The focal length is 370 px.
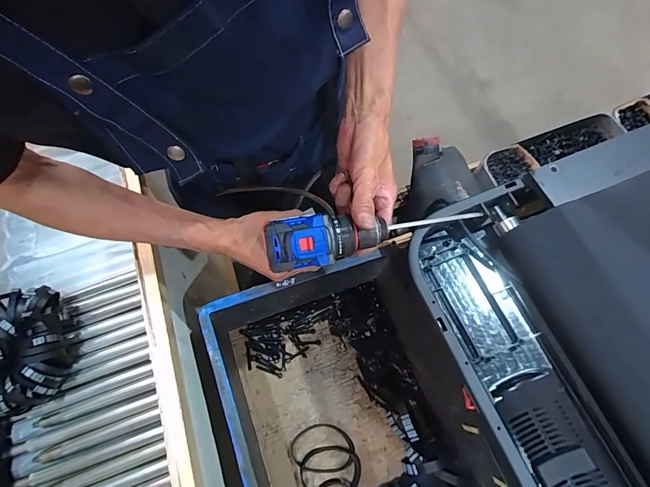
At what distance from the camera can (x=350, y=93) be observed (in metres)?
0.41

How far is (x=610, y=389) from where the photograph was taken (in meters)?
0.41

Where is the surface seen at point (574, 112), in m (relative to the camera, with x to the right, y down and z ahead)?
(1.103, -0.583, 1.684)

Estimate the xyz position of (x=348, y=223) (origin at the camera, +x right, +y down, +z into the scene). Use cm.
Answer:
(2.4, -2.2, 40.2)

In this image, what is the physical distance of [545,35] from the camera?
179.4cm

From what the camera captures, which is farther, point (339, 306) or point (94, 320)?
point (94, 320)

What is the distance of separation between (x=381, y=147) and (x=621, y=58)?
2015mm

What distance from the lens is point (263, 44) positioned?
288mm

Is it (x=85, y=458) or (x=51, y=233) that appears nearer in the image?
(x=85, y=458)

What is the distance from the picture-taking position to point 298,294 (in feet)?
2.14

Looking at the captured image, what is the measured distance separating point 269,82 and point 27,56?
0.18m

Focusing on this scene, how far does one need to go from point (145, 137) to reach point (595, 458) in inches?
21.29

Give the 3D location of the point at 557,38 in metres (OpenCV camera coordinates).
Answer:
(1.106, -0.980, 1.803)

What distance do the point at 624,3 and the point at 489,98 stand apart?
0.81 metres

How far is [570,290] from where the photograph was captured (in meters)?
0.44

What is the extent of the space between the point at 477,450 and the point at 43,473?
883mm

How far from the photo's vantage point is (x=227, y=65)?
0.28 m

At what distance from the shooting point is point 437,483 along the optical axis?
0.57m

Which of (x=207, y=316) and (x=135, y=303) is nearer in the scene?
(x=207, y=316)

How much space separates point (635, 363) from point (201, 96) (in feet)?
1.64

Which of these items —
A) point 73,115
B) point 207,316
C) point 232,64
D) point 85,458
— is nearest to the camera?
point 73,115

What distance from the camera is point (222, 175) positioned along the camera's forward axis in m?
0.50

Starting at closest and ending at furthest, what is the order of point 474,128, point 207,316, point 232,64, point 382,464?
point 232,64
point 207,316
point 382,464
point 474,128
